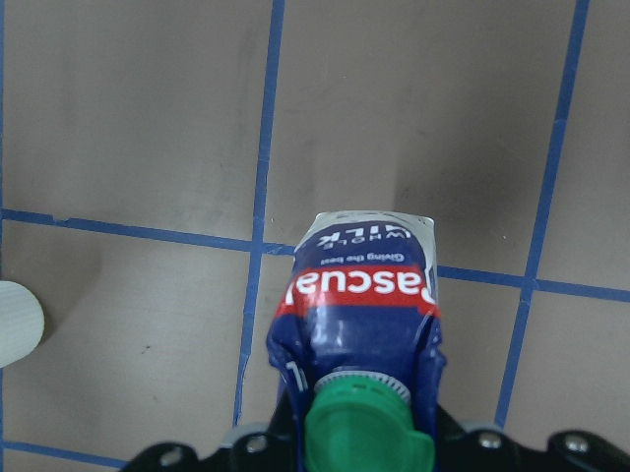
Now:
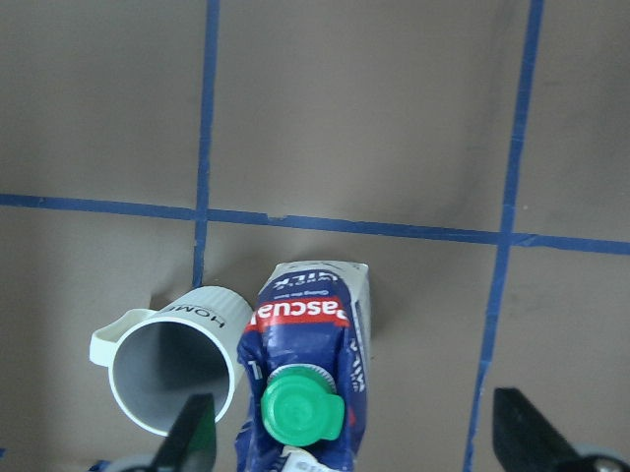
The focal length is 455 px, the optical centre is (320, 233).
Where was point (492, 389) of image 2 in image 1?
[251, 379]
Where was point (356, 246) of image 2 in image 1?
[130, 248]
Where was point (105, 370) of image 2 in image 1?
out of view
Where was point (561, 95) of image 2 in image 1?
[299, 122]
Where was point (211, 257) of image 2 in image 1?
[7, 252]
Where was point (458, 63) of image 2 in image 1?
[210, 90]
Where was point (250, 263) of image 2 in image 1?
[40, 259]
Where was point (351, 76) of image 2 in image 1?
[119, 97]
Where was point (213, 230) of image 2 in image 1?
[7, 229]
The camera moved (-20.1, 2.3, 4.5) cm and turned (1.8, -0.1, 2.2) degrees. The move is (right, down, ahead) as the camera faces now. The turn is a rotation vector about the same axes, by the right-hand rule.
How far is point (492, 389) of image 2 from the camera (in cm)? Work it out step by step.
Match in image 1: (251, 379)
Lens distortion: small
With the camera's turn undone = (251, 379) rotated by (-1.8, 0.1, -2.2) degrees = (257, 397)
Shift in x = 257 - 492 = -235 px
Pixels from centre = 257 - 320 = -63 px
Depth = (focal length * move right - pixels from centre * move ahead) / shift = (455 * (-20.1) - (-63) * 4.5) / (-235) = (-9145.5 - (-283.5)) / (-235) = -8862 / (-235) = 37.7 cm
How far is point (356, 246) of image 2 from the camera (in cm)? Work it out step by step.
Match in image 1: (130, 248)
Lens distortion: small
With the camera's turn undone = (130, 248) rotated by (-1.8, 0.1, -2.2) degrees = (132, 270)
Shift in x = 132 - 356 = -224 px
Pixels from centre = 132 - 320 = -188 px
Depth = (focal length * move right - pixels from centre * move ahead) / shift = (455 * (-20.1) - (-188) * 4.5) / (-224) = (-9145.5 - (-846)) / (-224) = -8299.5 / (-224) = 37.1 cm
